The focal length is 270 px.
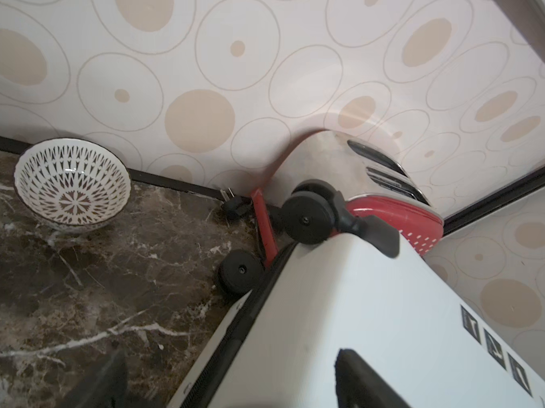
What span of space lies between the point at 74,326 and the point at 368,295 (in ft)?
0.91

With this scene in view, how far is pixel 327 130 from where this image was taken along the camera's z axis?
1.469 ft

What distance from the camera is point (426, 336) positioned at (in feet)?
0.72

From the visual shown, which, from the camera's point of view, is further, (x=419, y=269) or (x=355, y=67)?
(x=355, y=67)

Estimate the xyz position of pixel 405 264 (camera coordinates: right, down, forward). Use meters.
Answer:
(0.118, 0.052, 0.266)

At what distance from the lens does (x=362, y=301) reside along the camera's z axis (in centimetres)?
20.3

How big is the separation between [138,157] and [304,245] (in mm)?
296

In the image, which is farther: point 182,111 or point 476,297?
point 476,297

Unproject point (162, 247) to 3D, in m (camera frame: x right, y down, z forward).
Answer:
(-0.152, 0.057, 0.351)

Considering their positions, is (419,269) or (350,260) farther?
(419,269)

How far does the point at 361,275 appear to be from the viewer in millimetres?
219

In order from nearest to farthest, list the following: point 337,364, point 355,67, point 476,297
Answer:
point 337,364
point 355,67
point 476,297

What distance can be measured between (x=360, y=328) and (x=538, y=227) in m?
0.78

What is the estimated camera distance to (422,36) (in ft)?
1.28

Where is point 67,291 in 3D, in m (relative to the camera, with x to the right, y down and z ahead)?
(-0.219, 0.088, 0.255)

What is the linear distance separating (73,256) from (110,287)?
0.05m

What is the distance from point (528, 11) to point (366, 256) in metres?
0.39

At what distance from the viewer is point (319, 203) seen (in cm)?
27.1

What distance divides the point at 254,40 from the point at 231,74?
4.7 centimetres

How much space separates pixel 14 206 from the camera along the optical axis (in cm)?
26.3

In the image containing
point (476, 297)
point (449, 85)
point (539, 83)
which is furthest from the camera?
point (476, 297)

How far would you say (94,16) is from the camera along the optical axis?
25.9 cm

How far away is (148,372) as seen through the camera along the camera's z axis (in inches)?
10.43
